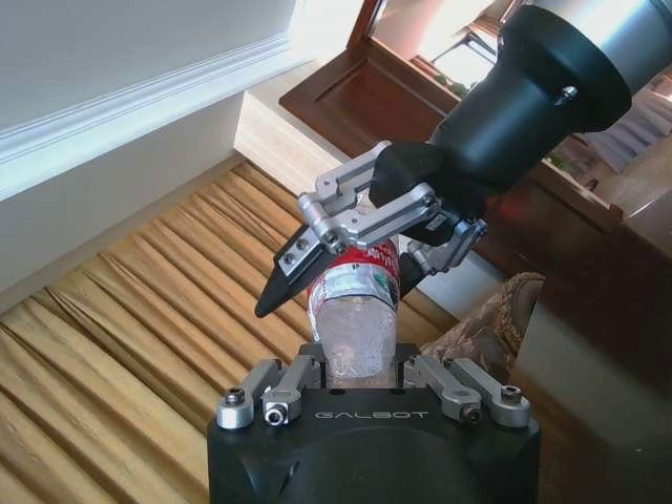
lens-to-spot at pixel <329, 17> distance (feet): 8.4
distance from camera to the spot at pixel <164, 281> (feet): 7.9
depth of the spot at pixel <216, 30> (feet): 7.0
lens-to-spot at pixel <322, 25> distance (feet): 8.6
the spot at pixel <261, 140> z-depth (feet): 8.0
